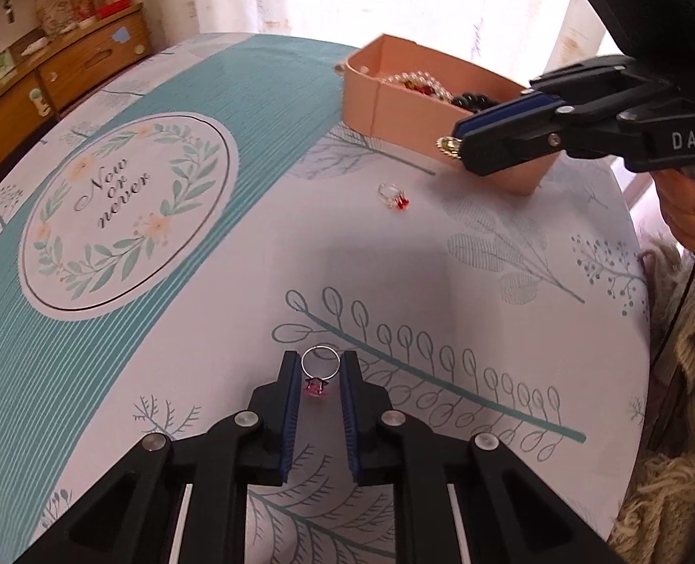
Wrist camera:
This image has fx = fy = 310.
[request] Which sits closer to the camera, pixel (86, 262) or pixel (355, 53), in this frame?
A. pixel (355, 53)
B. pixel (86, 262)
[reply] B. pixel (86, 262)
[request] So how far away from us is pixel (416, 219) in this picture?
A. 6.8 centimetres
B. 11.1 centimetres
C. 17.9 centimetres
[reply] C. 17.9 centimetres
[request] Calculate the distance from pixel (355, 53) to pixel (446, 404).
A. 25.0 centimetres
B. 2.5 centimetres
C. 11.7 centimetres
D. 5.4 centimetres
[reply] A. 25.0 centimetres
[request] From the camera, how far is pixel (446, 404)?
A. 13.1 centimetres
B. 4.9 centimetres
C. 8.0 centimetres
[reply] A. 13.1 centimetres
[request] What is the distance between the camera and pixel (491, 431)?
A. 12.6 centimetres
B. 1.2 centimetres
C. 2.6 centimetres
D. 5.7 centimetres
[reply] A. 12.6 centimetres
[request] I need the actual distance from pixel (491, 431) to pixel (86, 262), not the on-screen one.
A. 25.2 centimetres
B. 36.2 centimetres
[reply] A. 25.2 centimetres
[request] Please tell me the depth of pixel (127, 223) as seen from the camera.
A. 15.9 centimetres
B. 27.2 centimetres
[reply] A. 15.9 centimetres
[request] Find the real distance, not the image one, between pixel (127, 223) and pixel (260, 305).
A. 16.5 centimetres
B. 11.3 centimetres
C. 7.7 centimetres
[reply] B. 11.3 centimetres
